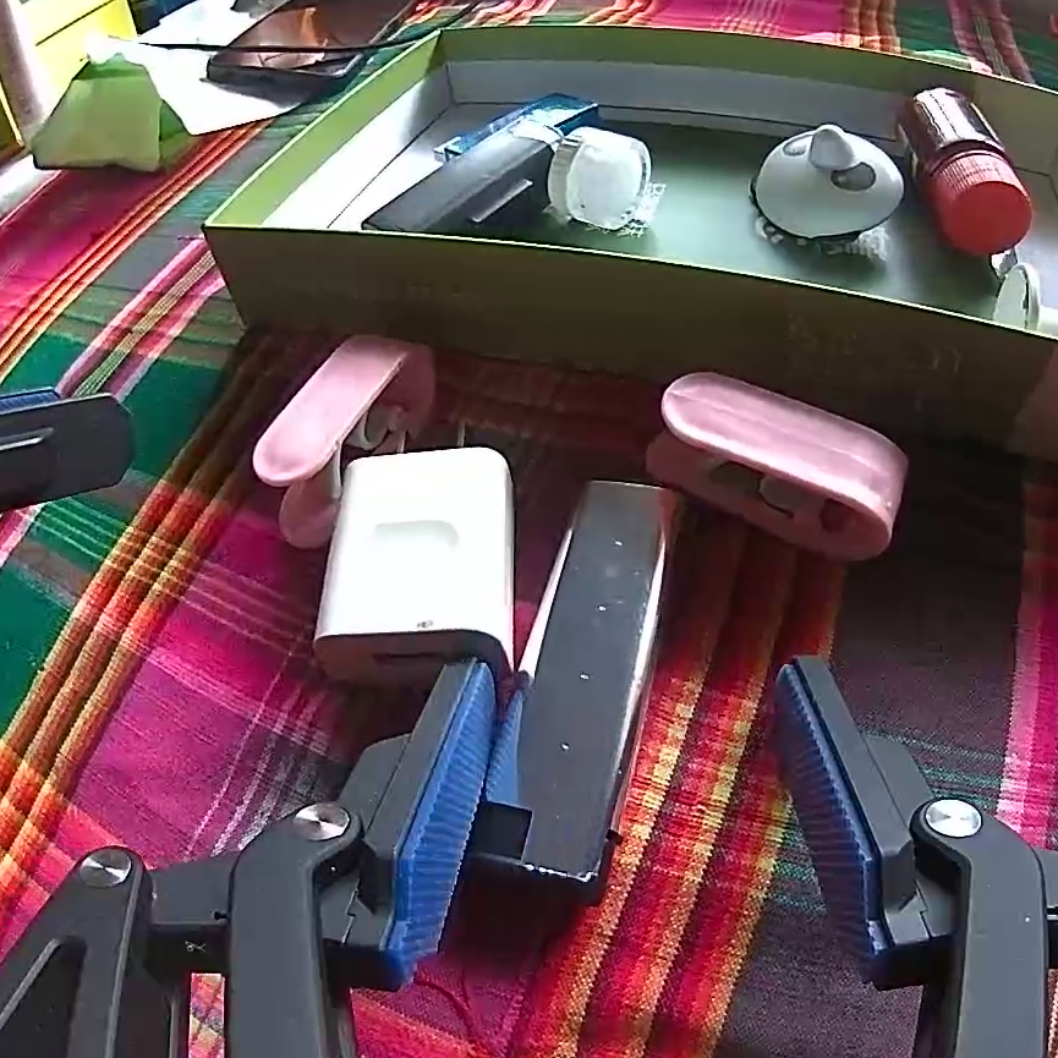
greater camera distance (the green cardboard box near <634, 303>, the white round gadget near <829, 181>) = white round gadget
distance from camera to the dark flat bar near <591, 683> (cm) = 11.7
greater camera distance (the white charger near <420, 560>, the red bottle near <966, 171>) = red bottle
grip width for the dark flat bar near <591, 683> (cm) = 2.1
